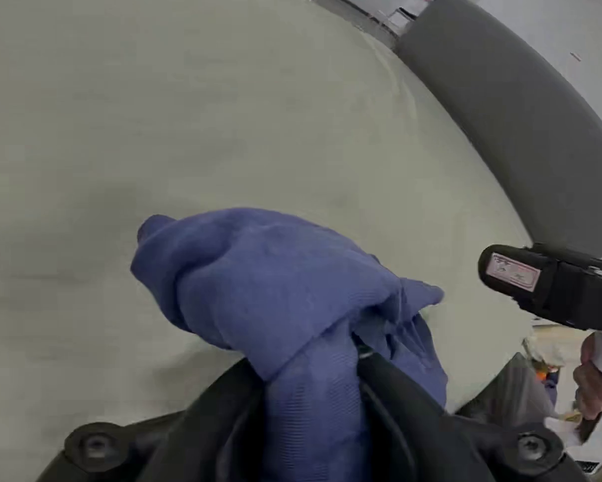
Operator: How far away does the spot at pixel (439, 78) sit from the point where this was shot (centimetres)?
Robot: 107.6 cm.
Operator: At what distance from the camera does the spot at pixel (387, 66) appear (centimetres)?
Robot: 92.9 cm.
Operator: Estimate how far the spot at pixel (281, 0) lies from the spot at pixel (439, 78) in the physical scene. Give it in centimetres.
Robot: 80.5 cm.
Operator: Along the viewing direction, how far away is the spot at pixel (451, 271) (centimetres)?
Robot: 40.7 cm.
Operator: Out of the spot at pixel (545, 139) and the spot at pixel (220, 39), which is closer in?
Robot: The spot at pixel (220, 39).
